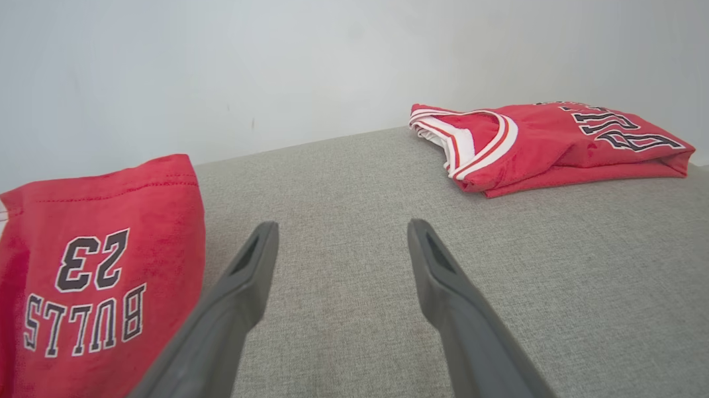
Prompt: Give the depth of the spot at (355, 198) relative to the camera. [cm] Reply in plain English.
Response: The spot at (355, 198) lies at roughly 28.9 centimeters from the camera.

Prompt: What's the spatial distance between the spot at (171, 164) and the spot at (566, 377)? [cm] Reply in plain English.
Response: The direct distance between the spot at (171, 164) and the spot at (566, 377) works out to 24.5 centimeters.

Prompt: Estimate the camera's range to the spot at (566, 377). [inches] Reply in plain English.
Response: From the viewpoint of this photo, the spot at (566, 377) is 5.7 inches away.

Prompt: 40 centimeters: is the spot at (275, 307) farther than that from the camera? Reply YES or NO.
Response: NO

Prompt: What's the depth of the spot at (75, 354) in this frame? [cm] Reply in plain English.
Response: The camera sees the spot at (75, 354) at a depth of 15.2 centimeters.

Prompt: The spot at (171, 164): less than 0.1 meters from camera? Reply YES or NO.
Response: NO

